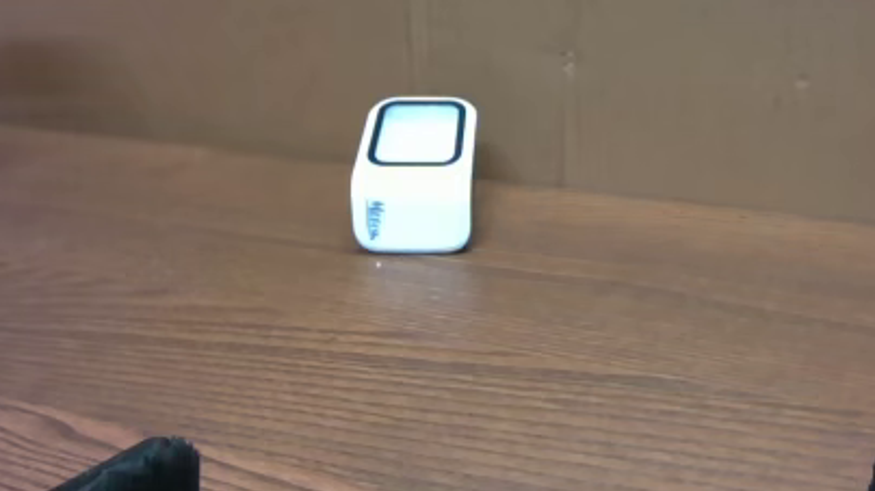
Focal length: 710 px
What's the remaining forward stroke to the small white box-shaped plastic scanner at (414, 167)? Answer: 0.421 m
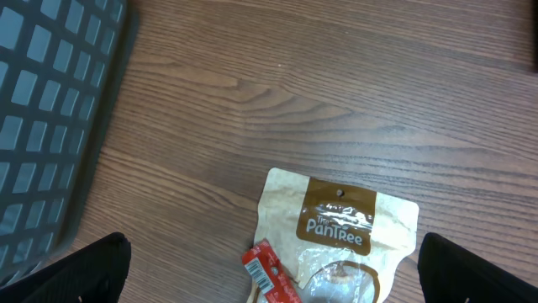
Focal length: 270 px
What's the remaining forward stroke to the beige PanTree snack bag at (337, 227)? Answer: 0.137 m
